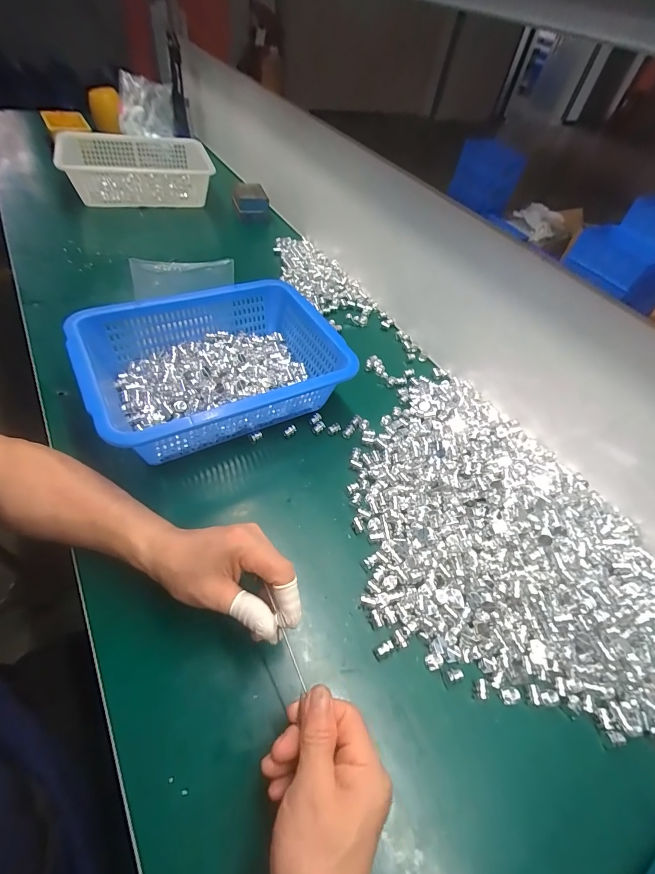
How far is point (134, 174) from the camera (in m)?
0.82
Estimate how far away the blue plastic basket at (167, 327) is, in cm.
50.2
